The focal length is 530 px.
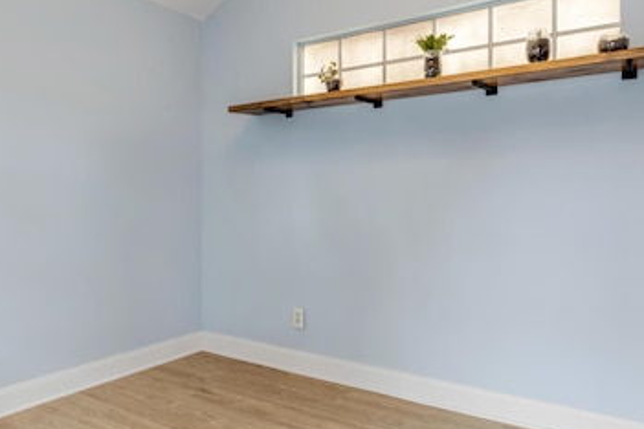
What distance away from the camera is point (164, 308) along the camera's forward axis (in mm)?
3493

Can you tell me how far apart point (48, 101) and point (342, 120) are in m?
1.67

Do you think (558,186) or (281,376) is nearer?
(558,186)

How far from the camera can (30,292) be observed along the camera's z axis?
8.86ft

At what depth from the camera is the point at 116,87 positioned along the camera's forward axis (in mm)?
3137

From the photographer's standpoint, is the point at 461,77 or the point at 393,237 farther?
the point at 393,237

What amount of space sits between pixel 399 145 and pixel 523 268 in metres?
0.91

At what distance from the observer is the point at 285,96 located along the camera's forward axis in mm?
3385

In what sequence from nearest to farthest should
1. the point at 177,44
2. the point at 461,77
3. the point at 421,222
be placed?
the point at 461,77 < the point at 421,222 < the point at 177,44

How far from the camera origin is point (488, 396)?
2.74 m

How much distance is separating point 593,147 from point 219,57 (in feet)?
7.97

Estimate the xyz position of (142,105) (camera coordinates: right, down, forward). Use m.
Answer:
(-1.18, -0.71, 3.30)

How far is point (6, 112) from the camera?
257 centimetres

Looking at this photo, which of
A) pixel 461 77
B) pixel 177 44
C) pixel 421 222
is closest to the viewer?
pixel 461 77

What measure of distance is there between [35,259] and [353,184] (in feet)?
5.97

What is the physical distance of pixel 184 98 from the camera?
3.61 meters

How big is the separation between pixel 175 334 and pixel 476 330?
199 centimetres

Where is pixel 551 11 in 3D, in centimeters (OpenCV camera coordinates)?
(109, -98, 260)

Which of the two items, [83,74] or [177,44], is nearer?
[83,74]

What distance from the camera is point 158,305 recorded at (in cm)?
345

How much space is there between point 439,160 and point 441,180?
11 cm

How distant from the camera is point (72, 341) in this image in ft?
9.56

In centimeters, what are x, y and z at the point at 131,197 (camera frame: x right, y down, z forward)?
(-122, -11, 324)
